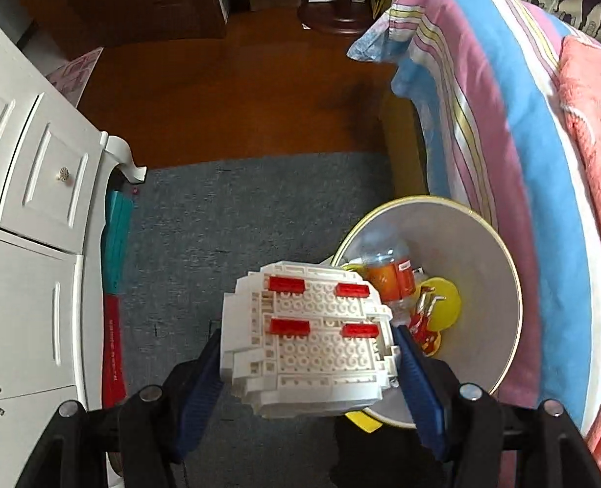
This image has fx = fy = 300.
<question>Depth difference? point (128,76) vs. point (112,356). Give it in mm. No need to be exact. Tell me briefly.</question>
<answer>The depth offset of point (128,76) relative to point (112,356) is 327mm.</answer>
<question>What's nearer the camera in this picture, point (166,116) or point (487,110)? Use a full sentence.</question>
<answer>Point (166,116) and point (487,110) differ in depth, and the closer of them is point (487,110).</answer>
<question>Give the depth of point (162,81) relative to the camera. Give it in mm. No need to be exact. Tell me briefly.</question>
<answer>The depth at point (162,81) is 1016mm.</answer>
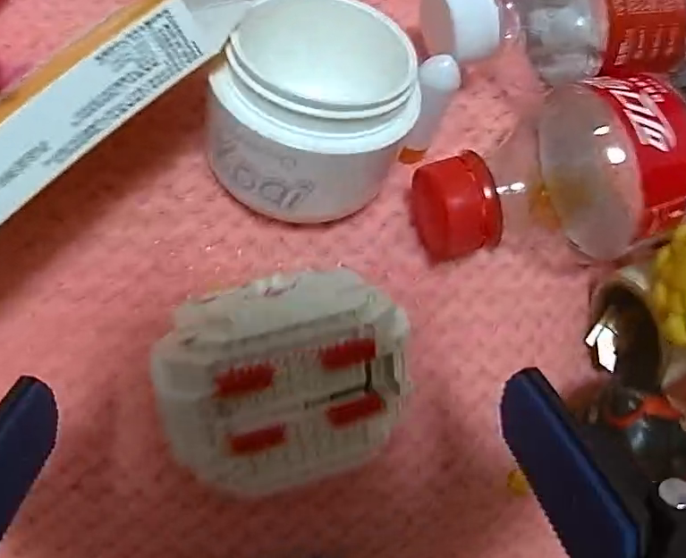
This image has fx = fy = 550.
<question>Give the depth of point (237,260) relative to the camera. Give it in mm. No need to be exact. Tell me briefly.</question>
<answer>The depth at point (237,260) is 171mm.</answer>
